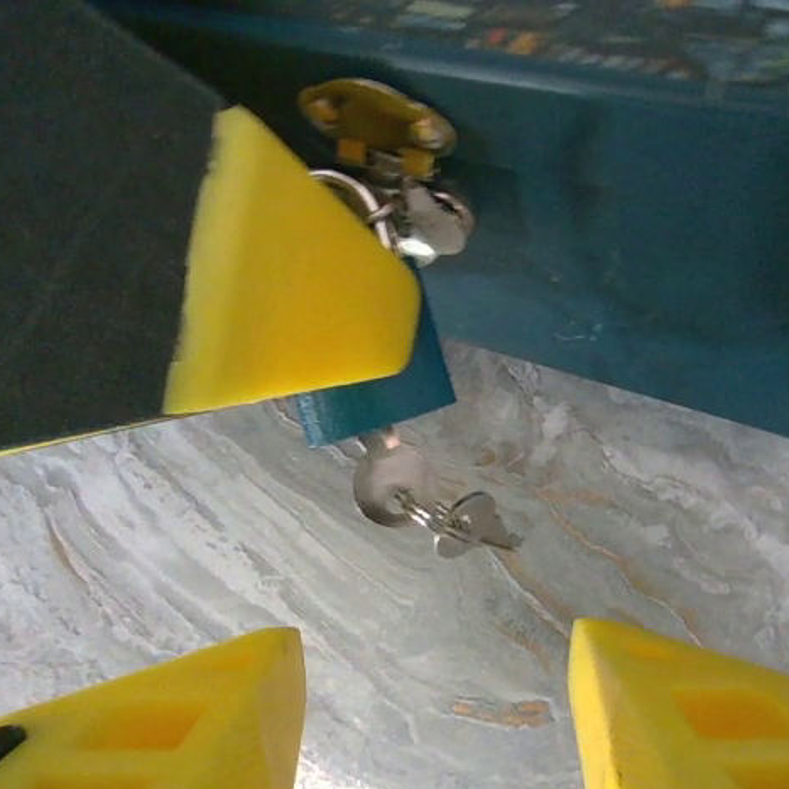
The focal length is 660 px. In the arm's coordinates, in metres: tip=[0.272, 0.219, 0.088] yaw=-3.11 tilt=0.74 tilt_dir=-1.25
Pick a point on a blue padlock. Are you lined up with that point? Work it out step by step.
Blue padlock: at (379, 386)
Going straight down, the gripper lands at: (511, 620)
Error right in the picture ≈ -0.006 m
Error up in the picture ≈ 0.038 m
Picture right, in the arm's axes = (cos(yaw), sin(yaw)) = (cos(-3.11), sin(-3.11)) = (-1.000, -0.032)
Picture up, in the arm's axes = (-sin(yaw), cos(yaw)) = (0.032, -1.000)
Move = error right × picture right + error up × picture up = -0.006 × (-1.000, -0.032) + 0.038 × (0.032, -1.000) = (0.007, -0.038) m
Target = tip + move = (0.272, 0.219) + (0.007, -0.038) = (0.279, 0.181) m
Distance to move = √(0.007² + (-0.038)²) = 0.039 m
Lined up (within 0.02 m)? 0.039 ≥ 0.02, so no
